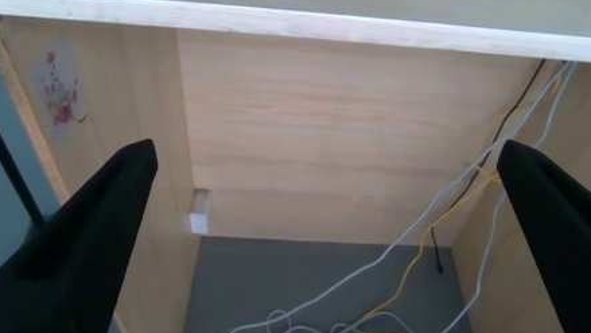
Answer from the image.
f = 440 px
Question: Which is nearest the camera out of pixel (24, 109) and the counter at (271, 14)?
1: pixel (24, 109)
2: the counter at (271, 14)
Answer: 2

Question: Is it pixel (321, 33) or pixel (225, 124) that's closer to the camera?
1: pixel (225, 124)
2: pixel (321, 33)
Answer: 2

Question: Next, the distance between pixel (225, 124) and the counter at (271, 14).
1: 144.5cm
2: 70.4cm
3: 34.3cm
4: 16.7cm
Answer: 2

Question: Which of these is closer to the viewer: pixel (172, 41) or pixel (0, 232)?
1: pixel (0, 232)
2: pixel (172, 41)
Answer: 2

